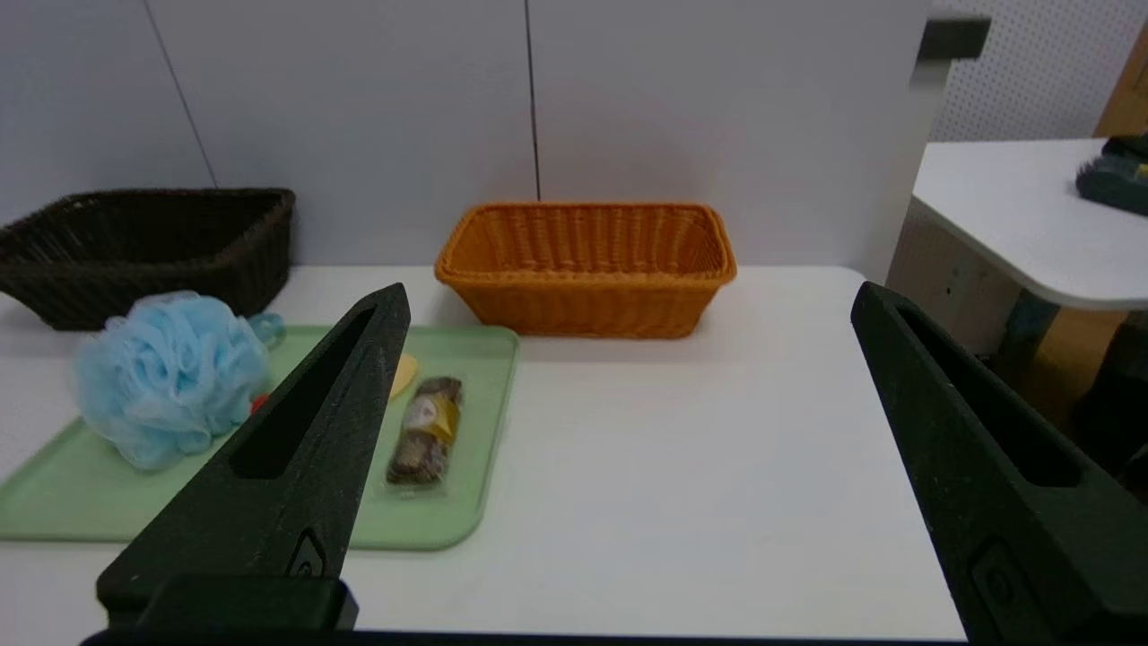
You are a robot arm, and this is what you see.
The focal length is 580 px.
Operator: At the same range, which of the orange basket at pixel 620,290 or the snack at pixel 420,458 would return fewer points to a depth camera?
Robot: the snack
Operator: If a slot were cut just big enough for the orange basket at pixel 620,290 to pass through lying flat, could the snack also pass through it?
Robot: yes
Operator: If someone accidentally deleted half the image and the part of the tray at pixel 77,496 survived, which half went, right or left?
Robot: right
